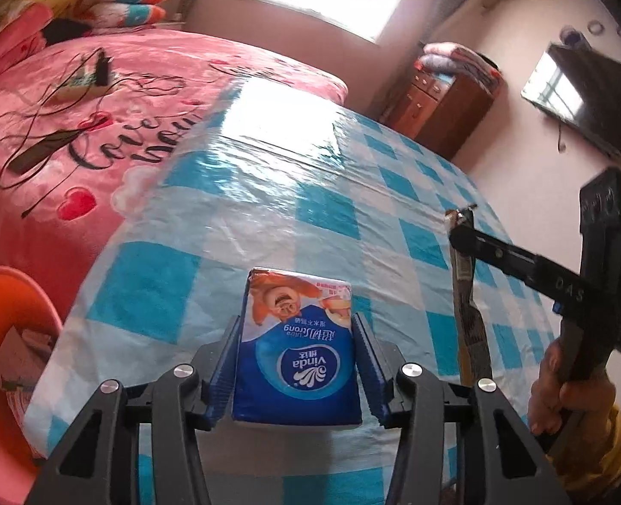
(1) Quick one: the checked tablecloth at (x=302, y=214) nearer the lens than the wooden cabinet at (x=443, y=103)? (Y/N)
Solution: Y
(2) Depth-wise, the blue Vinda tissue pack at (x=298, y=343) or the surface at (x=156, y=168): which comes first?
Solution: Between the blue Vinda tissue pack at (x=298, y=343) and the surface at (x=156, y=168), the lens is nearest to the blue Vinda tissue pack at (x=298, y=343).
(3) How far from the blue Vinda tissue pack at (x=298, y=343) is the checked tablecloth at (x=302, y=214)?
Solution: The blue Vinda tissue pack at (x=298, y=343) lies at a distance from the checked tablecloth at (x=302, y=214) of about 12.3 cm.
